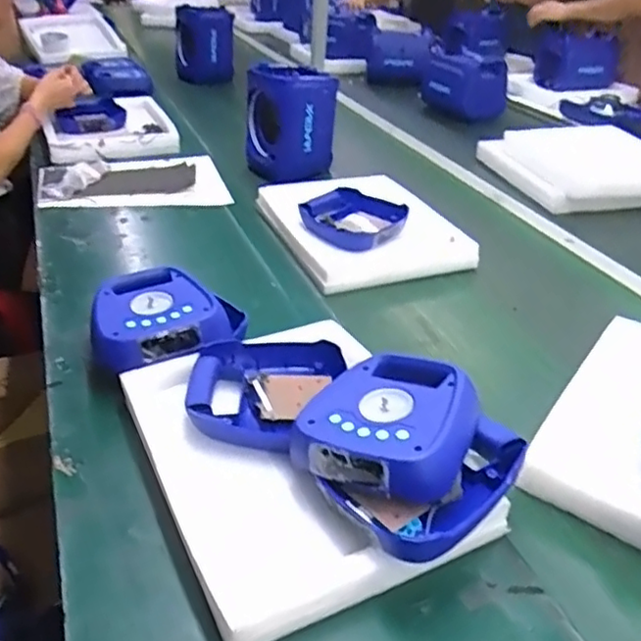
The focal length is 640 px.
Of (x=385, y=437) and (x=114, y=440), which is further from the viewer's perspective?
(x=114, y=440)

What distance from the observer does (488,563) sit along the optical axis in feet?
1.984

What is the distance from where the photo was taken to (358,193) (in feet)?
4.115

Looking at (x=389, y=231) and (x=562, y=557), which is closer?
(x=562, y=557)

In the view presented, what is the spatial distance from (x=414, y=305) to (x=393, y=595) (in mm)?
539

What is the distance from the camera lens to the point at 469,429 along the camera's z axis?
61.4cm

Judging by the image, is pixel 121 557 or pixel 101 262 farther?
pixel 101 262

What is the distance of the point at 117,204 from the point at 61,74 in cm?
41.5

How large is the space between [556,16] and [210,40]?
1.210m

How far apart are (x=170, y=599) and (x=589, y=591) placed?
16.70 inches

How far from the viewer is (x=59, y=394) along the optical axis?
77.6cm

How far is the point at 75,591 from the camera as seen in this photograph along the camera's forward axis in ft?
1.816

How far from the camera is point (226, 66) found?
229.2cm

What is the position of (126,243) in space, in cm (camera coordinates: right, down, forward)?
(-33.5, -13.3, 111.5)

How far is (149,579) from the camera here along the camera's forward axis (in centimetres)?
56.5

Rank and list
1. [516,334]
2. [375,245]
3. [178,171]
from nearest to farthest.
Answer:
[516,334], [375,245], [178,171]

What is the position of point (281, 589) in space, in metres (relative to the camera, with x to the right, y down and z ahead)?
(-0.031, 0.219, 0.524)

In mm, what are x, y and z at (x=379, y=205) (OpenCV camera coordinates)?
(113, -220, 1228)

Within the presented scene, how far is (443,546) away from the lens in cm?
53.9

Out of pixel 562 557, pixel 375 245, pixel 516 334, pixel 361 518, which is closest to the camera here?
pixel 361 518

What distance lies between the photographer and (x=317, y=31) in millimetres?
2213

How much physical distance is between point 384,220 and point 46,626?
905 mm

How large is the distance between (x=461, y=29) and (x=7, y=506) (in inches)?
94.26
